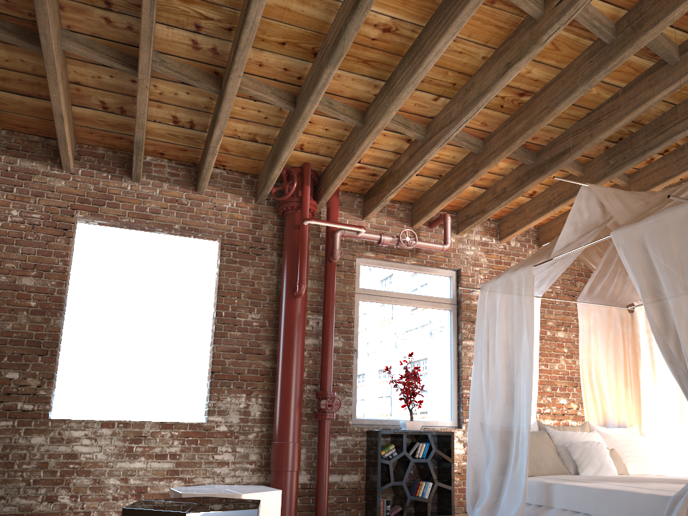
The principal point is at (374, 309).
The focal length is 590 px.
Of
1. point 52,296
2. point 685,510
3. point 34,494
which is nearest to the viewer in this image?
point 685,510

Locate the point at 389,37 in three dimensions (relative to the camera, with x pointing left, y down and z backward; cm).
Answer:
(-10, -189, -411)

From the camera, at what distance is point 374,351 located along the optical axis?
6.32 meters

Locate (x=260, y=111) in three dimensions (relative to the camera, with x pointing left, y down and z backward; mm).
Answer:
(955, -1659, -4964)

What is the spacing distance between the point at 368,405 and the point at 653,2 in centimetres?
422

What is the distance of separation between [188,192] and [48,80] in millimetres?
1759

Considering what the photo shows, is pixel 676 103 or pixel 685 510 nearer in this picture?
pixel 685 510

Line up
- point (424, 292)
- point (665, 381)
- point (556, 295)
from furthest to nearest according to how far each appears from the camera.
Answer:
point (556, 295), point (424, 292), point (665, 381)

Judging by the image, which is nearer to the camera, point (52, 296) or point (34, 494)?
point (34, 494)

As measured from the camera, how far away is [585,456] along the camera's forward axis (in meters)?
4.88

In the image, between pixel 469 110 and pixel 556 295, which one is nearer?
pixel 469 110

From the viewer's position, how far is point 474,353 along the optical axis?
5.14 meters

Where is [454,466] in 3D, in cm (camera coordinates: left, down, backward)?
(-87, 168, -632)

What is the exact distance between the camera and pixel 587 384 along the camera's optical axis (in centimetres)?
563

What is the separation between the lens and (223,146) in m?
5.51

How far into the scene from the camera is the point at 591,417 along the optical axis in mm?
5573

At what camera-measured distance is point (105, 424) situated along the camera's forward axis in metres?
5.11

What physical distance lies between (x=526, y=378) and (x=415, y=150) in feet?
7.48

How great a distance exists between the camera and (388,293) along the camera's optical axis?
21.3 feet

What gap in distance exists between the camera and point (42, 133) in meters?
5.28

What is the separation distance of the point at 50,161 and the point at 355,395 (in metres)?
3.61

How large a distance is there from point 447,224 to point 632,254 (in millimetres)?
2875

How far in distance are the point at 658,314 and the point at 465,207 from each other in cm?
349
